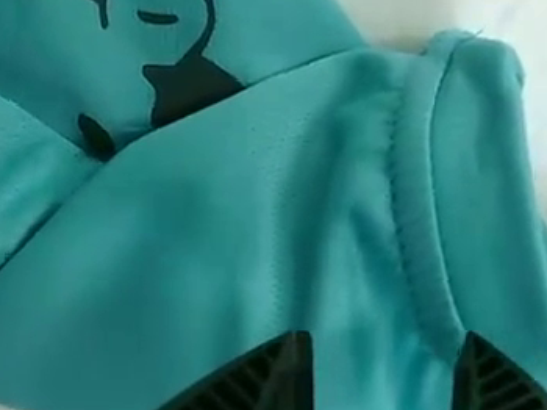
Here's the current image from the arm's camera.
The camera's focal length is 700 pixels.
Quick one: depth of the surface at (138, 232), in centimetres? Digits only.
16.7
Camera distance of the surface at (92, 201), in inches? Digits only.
6.6
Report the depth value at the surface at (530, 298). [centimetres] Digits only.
14.9
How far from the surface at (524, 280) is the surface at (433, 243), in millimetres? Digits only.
22
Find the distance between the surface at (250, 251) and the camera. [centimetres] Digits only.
16.2
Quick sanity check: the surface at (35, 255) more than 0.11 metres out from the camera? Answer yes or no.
Yes.
